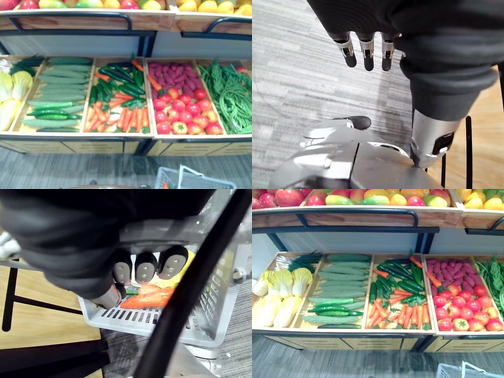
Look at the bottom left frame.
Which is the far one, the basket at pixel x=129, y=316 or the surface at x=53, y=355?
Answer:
Of the two, the basket at pixel x=129, y=316 and the surface at x=53, y=355, the farther is the surface at x=53, y=355.
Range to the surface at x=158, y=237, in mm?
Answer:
The depth of the surface at x=158, y=237 is 71 mm.
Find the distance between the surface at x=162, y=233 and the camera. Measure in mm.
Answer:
The surface at x=162, y=233 sits 70 mm from the camera.
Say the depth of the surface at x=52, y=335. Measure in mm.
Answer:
From where the picture was taken, the surface at x=52, y=335 is about 436 mm away.
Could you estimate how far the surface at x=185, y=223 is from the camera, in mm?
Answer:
From where the picture was taken, the surface at x=185, y=223 is about 66 mm away.
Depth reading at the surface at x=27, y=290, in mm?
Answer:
The distance between the lens and the surface at x=27, y=290 is 410 mm.
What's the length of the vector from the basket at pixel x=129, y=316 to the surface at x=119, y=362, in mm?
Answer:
Taking depth into account, the basket at pixel x=129, y=316 and the surface at x=119, y=362 are 442 mm apart.
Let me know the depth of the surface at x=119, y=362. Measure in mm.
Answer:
In camera coordinates, the surface at x=119, y=362 has a depth of 621 mm.
